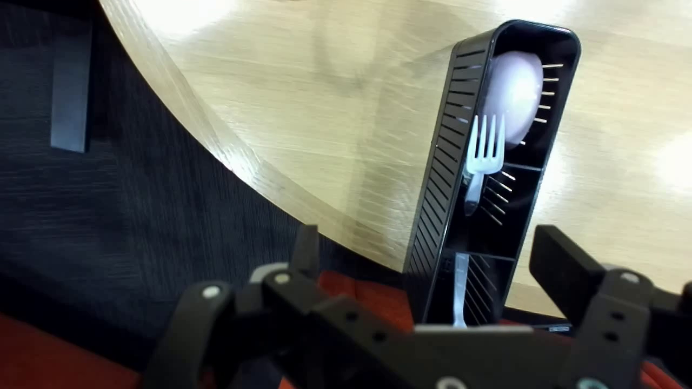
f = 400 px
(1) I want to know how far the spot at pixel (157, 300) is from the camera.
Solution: 102.2 cm
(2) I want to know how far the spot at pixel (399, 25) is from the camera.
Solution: 35.5 cm
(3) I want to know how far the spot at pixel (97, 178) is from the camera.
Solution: 92.1 cm
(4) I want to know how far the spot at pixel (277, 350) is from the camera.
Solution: 11.6 cm
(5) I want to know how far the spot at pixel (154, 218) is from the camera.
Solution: 96.1 cm
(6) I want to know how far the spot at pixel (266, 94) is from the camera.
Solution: 36.6 cm
